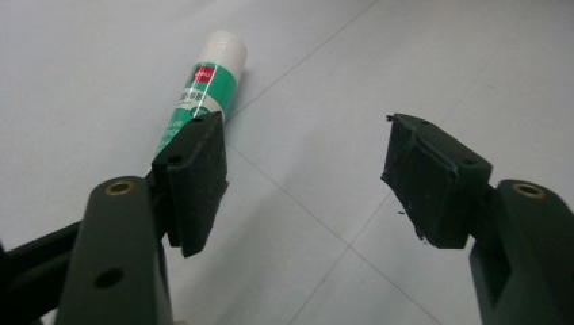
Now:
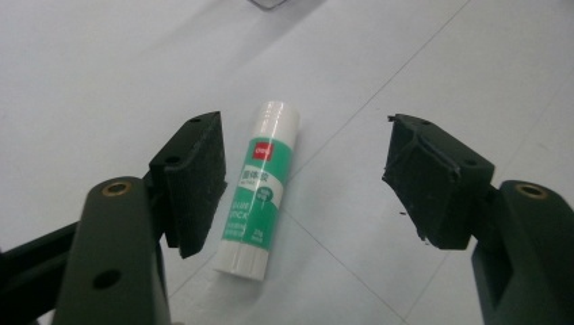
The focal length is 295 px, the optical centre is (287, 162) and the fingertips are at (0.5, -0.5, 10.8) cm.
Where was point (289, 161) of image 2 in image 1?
[233, 91]
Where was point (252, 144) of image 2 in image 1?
[193, 69]
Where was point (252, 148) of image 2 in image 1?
[193, 72]
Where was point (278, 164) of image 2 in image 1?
[221, 90]
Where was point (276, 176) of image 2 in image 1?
[218, 102]
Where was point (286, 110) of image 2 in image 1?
[232, 41]
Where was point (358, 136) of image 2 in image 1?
[309, 76]
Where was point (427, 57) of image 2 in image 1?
[380, 9]
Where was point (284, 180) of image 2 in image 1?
[228, 109]
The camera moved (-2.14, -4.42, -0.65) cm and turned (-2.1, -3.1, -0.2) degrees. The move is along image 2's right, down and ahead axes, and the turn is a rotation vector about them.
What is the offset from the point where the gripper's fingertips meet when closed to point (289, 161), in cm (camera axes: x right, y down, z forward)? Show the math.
Same point in image 1: (233, 91)
Lens distortion: small
Without the rotation = (233, 91) rotated by (2.1, 3.1, 0.2) degrees = (249, 80)
Parallax in y = 80 − 161 = -81 px
Pixels from centre = 80 − 162 = -82 px
Depth = (focal length × move down − pixels from centre × move ahead) ÷ parallax = (295 × (-4.42) − (-82) × (-0.65)) ÷ (-81) = (-1303.9 − 53.3) ÷ (-81) = -1357.2 ÷ (-81) = 16.8 cm
Right of the camera = (x − centre x) × depth ÷ focal length = (289 − 287) × 16.8 ÷ 295 = 0.1 cm
Down from the camera = (y − centre y) × depth ÷ focal length = (161 − 162) × 16.8 ÷ 295 = -0.1 cm
From the fingertips = (right, down, depth) − fingertips = (0.1, -0.1, 16.8) − (0.5, -0.5, 10.8) = (-0.4, 0.4, 6.0) cm
Between the fingers? no
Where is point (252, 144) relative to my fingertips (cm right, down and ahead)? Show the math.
Same point in image 1: (193, 69)
Lens distortion: small
Without the rotation = (193, 69) rotated by (2.1, 3.1, 0.2) degrees = (210, 58)
Parallax in y = 58 − 144 = -86 px
Pixels from centre = 58 − 162 = -104 px
Depth = (focal length × move down − pixels from centre × move ahead) ÷ parallax = (295 × (-4.42) − (-104) × (-0.65)) ÷ (-86) = (-1303.9 − 67.6) ÷ (-86) = -1371.5 ÷ (-86) = 15.9 cm
Right of the camera = (x − centre x) × depth ÷ focal length = (252 − 287) × 15.9 ÷ 295 = -1.9 cm
Down from the camera = (y − centre y) × depth ÷ focal length = (144 − 162) × 15.9 ÷ 295 = -1.0 cm
From the fingertips = (right, down, depth) − fingertips = (-1.9, -1.0, 15.9) − (0.5, -0.5, 10.8) = (-2.4, -0.5, 5.1) cm
Between the fingers? no
